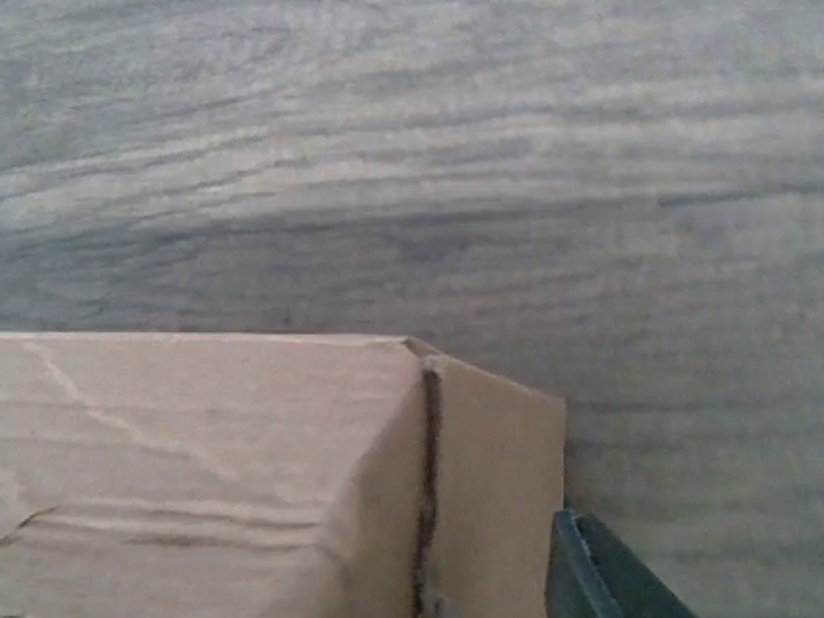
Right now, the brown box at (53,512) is 4.6 centimeters from the gripper tips.
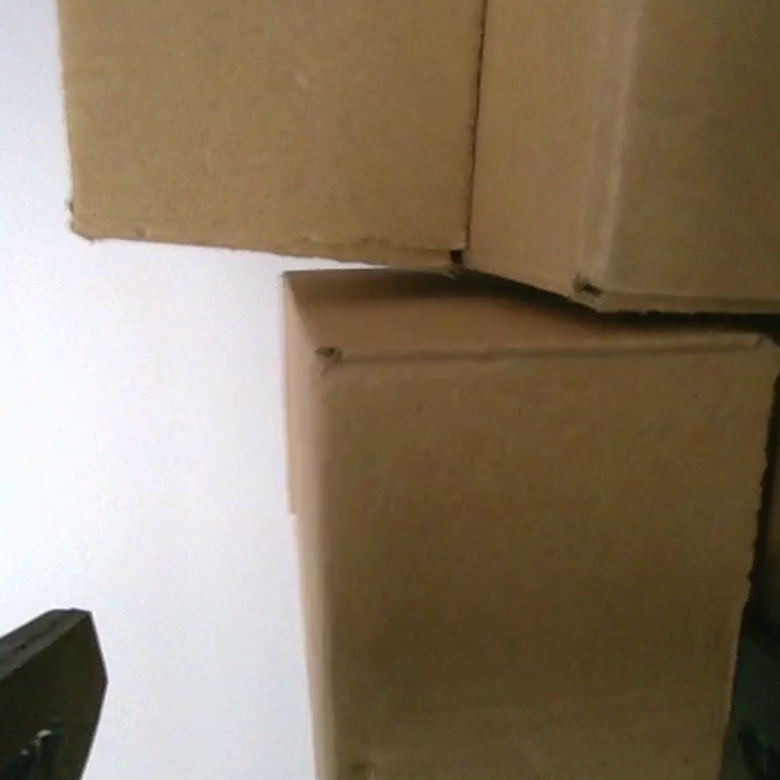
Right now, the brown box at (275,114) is 7.9 centimeters from the gripper tips.
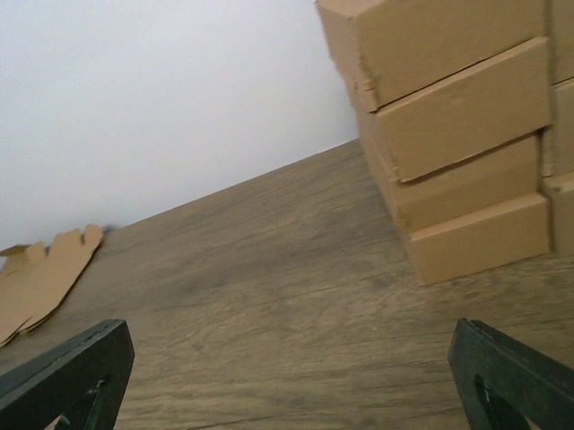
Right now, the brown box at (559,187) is 21.9 centimeters from the gripper tips.
